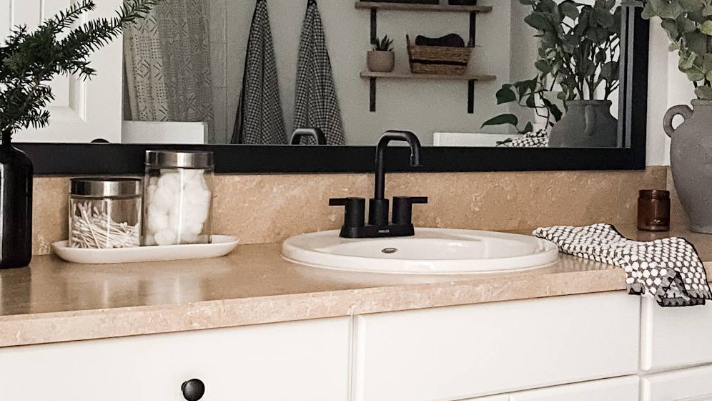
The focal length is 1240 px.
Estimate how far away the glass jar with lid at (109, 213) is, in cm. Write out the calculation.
Opposite edges: (68, 212), (141, 212)
Real span ~ 11.7 cm
Apparent span = 141 - 68 = 73 px
Depth = focal length * real span / apparent span = 1240 * 11.7 / 73 = 198.7 cm
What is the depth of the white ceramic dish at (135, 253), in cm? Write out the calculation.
Opposite edges: (55, 254), (236, 247)
Real span ~ 29.3 cm
Apparent span = sqrt((236 - 55)**2 + (254 - 247)**2) = 181 px
Depth = focal length * real span / apparent span = 1240 * 29.3 / 181 = 200.7 cm
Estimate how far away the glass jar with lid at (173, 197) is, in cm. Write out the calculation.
Opposite edges: (176, 149), (176, 245)
Real span ~ 16.0 cm
Apparent span = 245 - 149 = 96 px
Depth = focal length * real span / apparent span = 1240 * 16.0 / 96 = 206.7 cm
